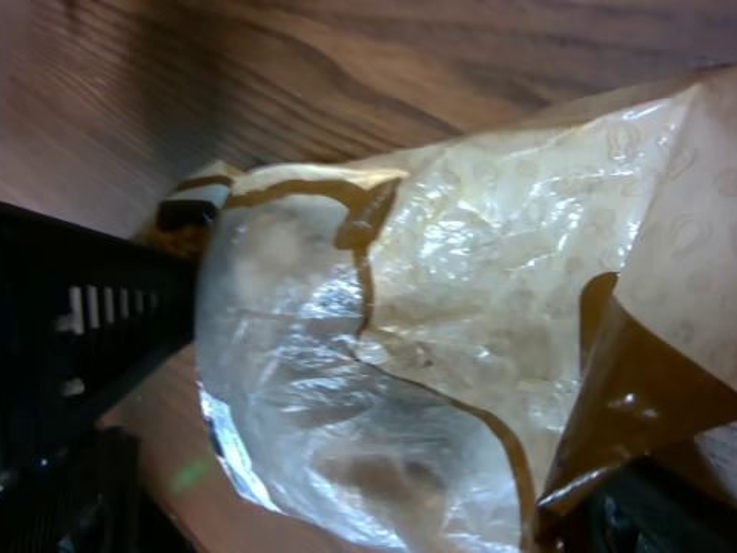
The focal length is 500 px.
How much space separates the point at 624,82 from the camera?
0.091 m

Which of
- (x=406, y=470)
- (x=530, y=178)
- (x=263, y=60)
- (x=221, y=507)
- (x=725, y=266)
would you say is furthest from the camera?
(x=221, y=507)

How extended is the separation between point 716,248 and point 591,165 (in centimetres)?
2.6

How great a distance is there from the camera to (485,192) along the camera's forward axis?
0.111m

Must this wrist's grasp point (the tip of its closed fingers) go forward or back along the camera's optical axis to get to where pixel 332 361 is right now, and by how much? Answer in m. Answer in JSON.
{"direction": "forward", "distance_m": 0.043}

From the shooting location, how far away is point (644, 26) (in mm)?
86

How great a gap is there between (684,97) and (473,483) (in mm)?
92

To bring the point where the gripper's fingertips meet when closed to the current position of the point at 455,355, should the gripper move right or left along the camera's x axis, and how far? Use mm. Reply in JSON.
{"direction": "right", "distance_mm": 21}

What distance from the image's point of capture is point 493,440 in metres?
0.115

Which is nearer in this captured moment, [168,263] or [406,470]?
[406,470]

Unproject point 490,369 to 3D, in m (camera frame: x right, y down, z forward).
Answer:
(0.028, 0.021, 0.115)

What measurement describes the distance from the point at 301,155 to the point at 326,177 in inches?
0.74

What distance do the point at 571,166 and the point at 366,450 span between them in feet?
0.287

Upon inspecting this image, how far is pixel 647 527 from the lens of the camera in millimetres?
75

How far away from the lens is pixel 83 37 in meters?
0.225

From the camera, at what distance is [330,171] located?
142mm

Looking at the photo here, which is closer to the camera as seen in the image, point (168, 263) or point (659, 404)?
point (659, 404)

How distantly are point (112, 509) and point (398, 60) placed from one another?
0.111 meters

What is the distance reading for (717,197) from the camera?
84 millimetres

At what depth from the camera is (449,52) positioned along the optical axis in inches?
4.41

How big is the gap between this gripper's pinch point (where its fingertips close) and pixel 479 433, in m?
0.034

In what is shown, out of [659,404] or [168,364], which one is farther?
[168,364]

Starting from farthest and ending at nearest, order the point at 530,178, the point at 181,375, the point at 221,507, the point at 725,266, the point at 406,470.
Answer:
the point at 221,507 → the point at 181,375 → the point at 406,470 → the point at 530,178 → the point at 725,266

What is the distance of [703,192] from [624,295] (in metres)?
0.022

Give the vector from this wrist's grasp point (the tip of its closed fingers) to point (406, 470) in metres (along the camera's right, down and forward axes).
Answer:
(0.009, 0.015, 0.032)

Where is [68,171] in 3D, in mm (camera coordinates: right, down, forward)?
(-175, -61, 288)

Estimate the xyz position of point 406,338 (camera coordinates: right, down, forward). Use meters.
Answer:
(0.009, 0.016, 0.125)
